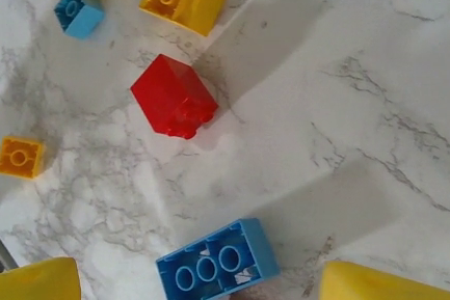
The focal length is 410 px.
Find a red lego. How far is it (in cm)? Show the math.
Pixel: (173, 98)
Edge pixels: (145, 69), (198, 126)
Size in the image = sqrt((198 - 145)^2 + (126 - 69)^2) = 78 px
Real size ≈ 4.8 cm
Distance = focal length * real size / size in the image = 410 * 4.8 / 78 = 25.2 cm
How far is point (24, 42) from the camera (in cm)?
40.7
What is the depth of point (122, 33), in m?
0.322
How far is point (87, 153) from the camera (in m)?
0.324
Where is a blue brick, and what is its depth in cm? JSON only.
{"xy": [78, 10], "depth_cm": 32.6}
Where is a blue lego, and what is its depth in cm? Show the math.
Pixel: (233, 258)
Edge pixels: (205, 238), (226, 294)
Size in the image = sqrt((226 - 205)^2 + (294 - 238)^2) = 60 px
Real size ≈ 3.1 cm
Distance = focal length * real size / size in the image = 410 * 3.1 / 60 = 21.2 cm
